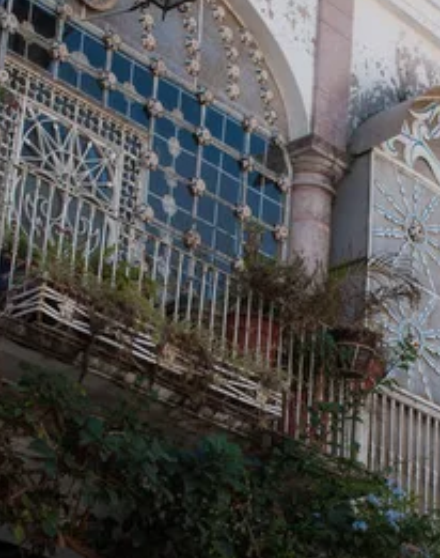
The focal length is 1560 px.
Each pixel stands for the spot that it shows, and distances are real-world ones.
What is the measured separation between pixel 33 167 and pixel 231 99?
102 inches

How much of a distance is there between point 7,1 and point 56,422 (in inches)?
116

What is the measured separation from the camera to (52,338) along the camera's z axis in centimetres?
765

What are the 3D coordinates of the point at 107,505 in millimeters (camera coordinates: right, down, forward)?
(-581, 1170, 8039)

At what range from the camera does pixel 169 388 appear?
26.5 feet

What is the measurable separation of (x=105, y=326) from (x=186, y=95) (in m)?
3.14

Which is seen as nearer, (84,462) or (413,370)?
(84,462)

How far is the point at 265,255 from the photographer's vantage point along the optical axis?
33.0ft

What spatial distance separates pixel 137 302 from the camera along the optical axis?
7.80 metres

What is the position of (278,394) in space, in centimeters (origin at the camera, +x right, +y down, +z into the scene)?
(32, 63, 857)

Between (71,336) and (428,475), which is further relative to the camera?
(428,475)

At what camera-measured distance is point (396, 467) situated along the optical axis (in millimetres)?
9665

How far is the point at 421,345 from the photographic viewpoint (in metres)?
10.5

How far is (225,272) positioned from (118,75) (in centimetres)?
152

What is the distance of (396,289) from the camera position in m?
10.4

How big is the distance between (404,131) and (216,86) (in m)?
1.45

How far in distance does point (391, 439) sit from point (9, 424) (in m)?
3.07

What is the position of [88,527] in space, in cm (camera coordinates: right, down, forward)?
(-68, 128, 801)

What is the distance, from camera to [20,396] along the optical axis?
24.9ft

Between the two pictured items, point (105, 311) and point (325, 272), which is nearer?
point (105, 311)

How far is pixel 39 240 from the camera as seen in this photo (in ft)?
27.6
